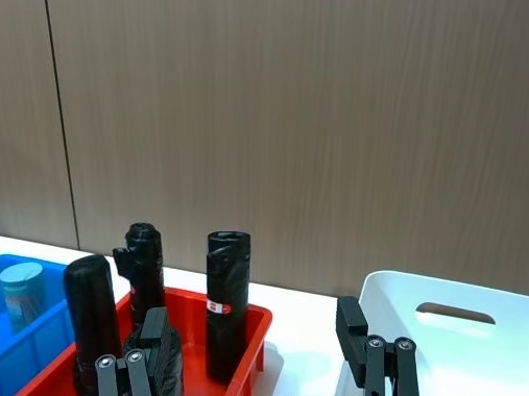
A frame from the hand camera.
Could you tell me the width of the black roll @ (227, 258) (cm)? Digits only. 4
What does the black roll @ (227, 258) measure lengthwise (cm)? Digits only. 16
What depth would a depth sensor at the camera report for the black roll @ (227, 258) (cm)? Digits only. 42
